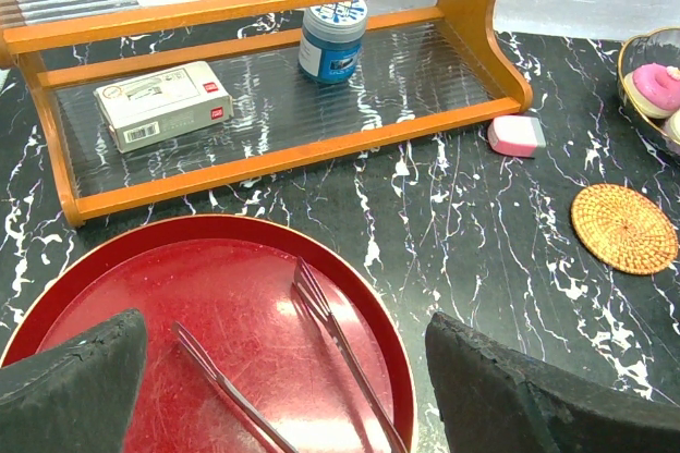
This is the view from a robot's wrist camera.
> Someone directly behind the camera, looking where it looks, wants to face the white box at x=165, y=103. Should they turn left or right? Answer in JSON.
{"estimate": "left"}
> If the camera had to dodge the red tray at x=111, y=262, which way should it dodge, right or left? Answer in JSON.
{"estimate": "right"}
